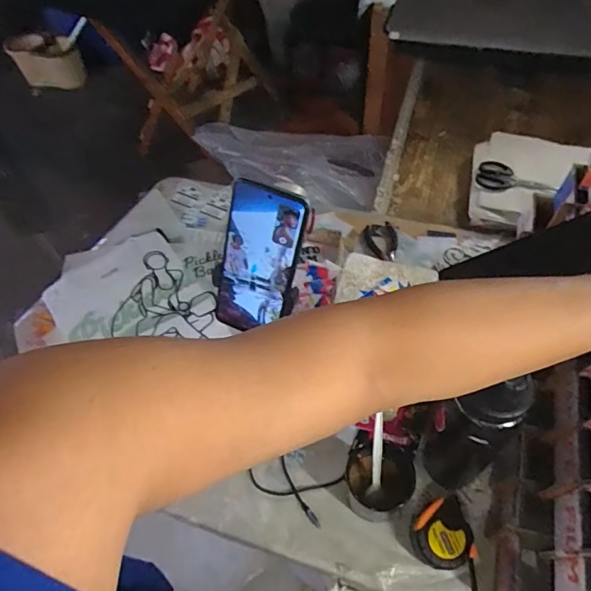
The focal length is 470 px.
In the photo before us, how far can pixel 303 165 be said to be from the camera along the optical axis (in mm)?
999

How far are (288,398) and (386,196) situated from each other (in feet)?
2.59

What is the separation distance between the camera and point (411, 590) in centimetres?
57.2

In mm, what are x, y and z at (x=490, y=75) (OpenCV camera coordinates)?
(495, -561, 1186)

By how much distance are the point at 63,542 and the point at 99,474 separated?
0.03 metres

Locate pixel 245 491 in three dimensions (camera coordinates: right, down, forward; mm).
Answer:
(-69, 270, 641)

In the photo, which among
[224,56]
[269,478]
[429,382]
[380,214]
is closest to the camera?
[429,382]

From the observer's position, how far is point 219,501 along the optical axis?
2.092 feet

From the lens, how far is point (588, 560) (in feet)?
1.45

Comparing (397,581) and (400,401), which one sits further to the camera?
(397,581)

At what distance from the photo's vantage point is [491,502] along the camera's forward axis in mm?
605

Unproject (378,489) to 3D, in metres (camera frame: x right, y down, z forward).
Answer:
(0.104, 0.243, 0.585)

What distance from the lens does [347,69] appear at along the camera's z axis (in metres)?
2.54

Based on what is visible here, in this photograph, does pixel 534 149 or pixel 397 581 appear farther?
pixel 534 149

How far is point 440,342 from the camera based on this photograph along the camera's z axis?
318 millimetres

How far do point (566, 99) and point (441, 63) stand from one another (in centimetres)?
32.2

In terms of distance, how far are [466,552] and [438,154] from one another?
806 millimetres

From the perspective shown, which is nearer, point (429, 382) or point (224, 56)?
point (429, 382)

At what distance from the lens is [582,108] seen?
117.5 cm

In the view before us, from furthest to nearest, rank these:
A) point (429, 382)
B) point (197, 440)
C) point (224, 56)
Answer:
point (224, 56), point (429, 382), point (197, 440)

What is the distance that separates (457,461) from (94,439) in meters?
0.54

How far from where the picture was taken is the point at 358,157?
4.067 feet

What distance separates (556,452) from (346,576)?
0.30 m
